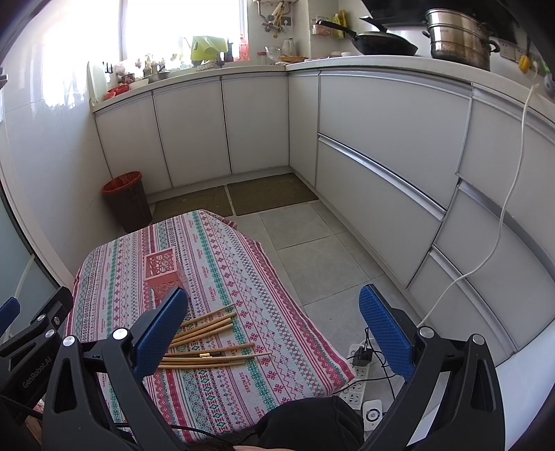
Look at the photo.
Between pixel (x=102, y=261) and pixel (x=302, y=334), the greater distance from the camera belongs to pixel (x=102, y=261).
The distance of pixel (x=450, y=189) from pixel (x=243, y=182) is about 1231 mm.
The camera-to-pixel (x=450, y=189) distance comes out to 384 mm.
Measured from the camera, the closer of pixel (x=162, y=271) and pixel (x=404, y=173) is pixel (x=162, y=271).
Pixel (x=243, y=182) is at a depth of 1413 mm.
